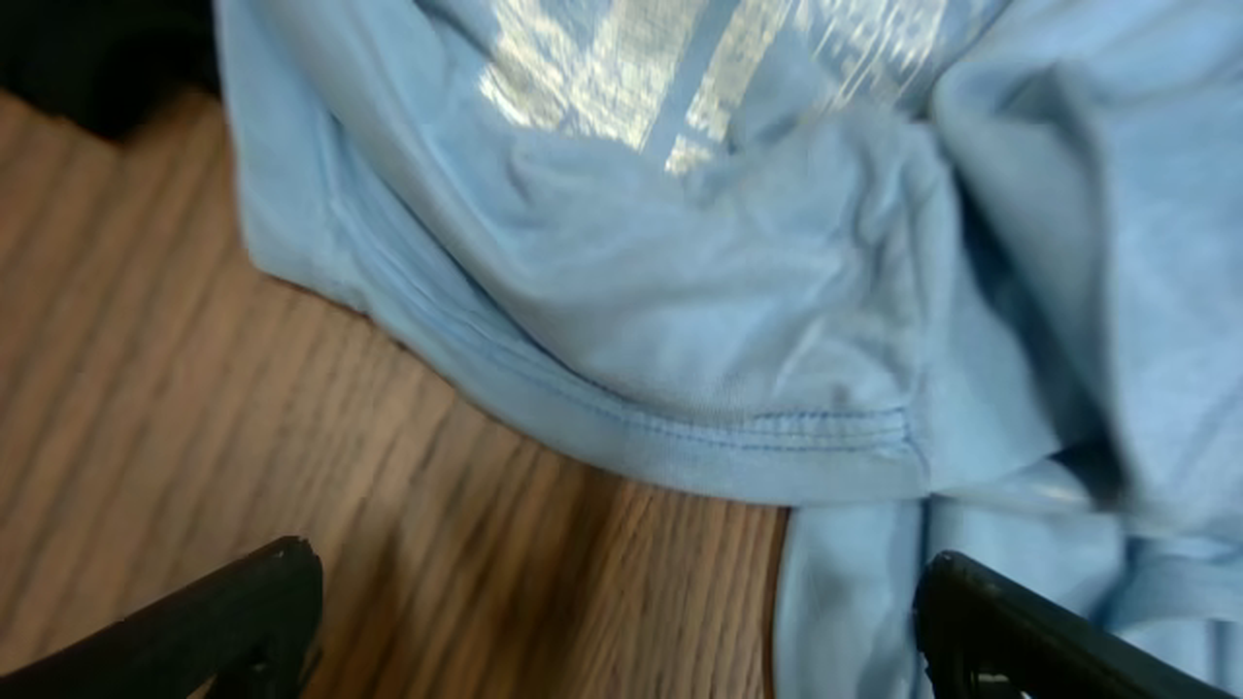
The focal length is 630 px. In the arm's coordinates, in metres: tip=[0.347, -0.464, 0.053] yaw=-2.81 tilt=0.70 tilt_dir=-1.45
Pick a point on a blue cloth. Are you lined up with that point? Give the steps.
Blue cloth: pixel (624, 193)
Where the gripper would land if lowered vertically: (578, 546)
Error right in the image ≈ 0.006 m
Error up in the image ≈ 0.077 m
Image right, in the arm's axes = (cos(yaw), sin(yaw)) = (cos(-2.81), sin(-2.81)) = (-0.946, -0.326)
Image up, in the arm's axes = (-sin(yaw), cos(yaw)) = (0.326, -0.946)
Move = error right × image right + error up × image up = 0.006 × (-0.946, -0.326) + 0.077 × (0.326, -0.946) = (0.019, -0.075) m
Target = tip + move = (0.347, -0.464) + (0.019, -0.075) = (0.366, -0.539) m
Length of the move = √(0.019² + (-0.075)²) = 0.077 m
Lined up (within 0.02 m)? 0.077 ≥ 0.02, so no
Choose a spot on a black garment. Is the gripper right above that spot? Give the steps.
Black garment: pixel (98, 55)
Where the gripper would land if lowered vertically: (578, 546)
Error right in the image ≈ -0.107 m
Error up in the image ≈ 0.101 m
Image right, in the arm's axes = (cos(yaw), sin(yaw)) = (cos(-2.81), sin(-2.81)) = (-0.946, -0.326)
Image up, in the arm's axes = (-sin(yaw), cos(yaw)) = (0.326, -0.946)
Move = error right × image right + error up × image up = -0.107 × (-0.946, -0.326) + 0.101 × (0.326, -0.946) = (0.134, -0.061) m
Target = tip + move = (0.347, -0.464) + (0.134, -0.061) = (0.481, -0.525) m
Length of the move = √(0.134² + (-0.061)²) = 0.147 m
Lined up (within 0.02 m)? 0.147 ≥ 0.02, so no
